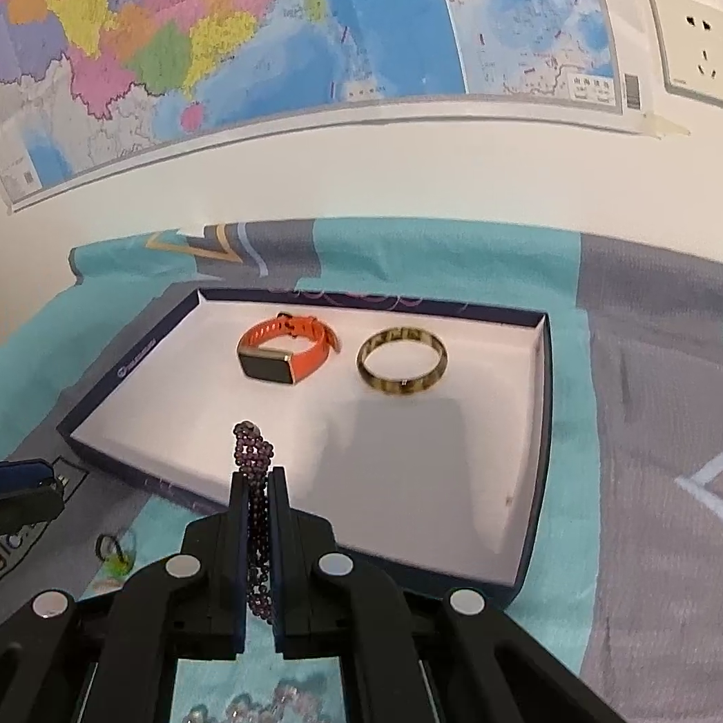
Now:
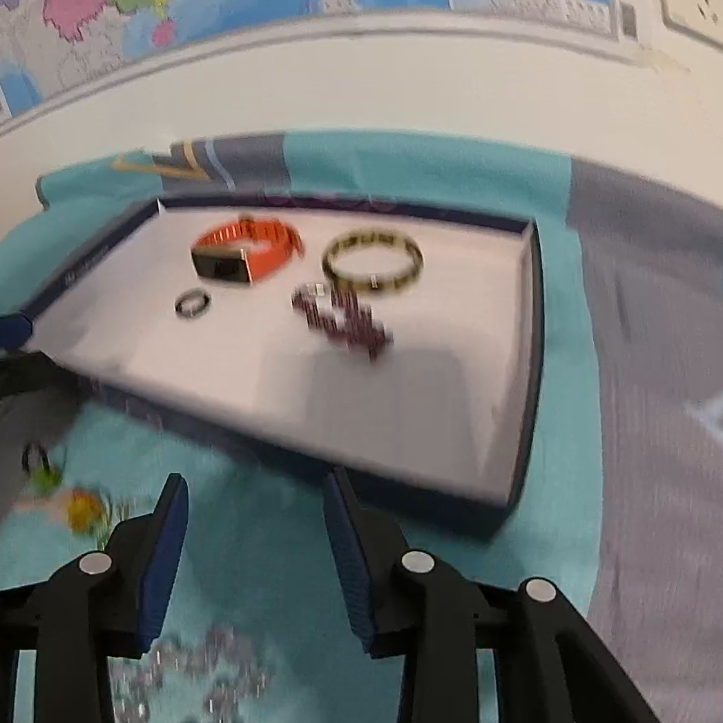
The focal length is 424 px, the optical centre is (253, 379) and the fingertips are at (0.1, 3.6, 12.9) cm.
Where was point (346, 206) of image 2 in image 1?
[376, 302]
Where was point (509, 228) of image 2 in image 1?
[524, 323]
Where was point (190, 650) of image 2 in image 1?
[261, 707]
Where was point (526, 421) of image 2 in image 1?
[534, 505]
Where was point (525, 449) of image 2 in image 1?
[531, 531]
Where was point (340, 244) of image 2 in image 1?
[372, 341]
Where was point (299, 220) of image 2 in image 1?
[334, 318]
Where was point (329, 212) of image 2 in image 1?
[360, 310]
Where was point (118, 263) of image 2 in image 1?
[165, 355]
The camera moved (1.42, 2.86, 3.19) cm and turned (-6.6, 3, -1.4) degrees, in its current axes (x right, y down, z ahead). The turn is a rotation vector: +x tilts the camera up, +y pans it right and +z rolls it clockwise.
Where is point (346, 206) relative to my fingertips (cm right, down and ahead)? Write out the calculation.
Match in image 1: (376, 302)
Lens distortion: too large to triangulate
Estimated depth ≈ 26.2 cm
Right of the camera ≈ 6.3 cm
Down from the camera ≈ -11.6 cm
From the fingertips = (right, down, depth) − fingertips = (6.3, -11.6, 26.2) − (0.1, 3.6, 12.9) = (6.2, -15.2, 13.3) cm
Would closing now pinch that exact spot? no
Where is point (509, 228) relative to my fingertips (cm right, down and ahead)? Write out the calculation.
Match in image 1: (524, 323)
Lens distortion: too large to triangulate
Estimated depth ≈ 21.1 cm
Right of the camera ≈ 15.6 cm
Down from the camera ≈ -9.2 cm
From the fingertips = (right, down, depth) − fingertips = (15.6, -9.2, 21.1) − (0.1, 3.6, 12.9) = (15.5, -12.8, 8.2) cm
Would closing now pinch that exact spot? no
